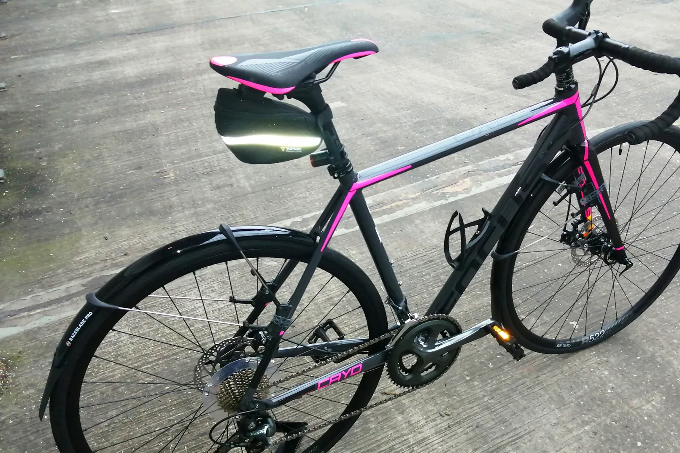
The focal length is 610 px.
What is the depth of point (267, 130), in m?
0.950
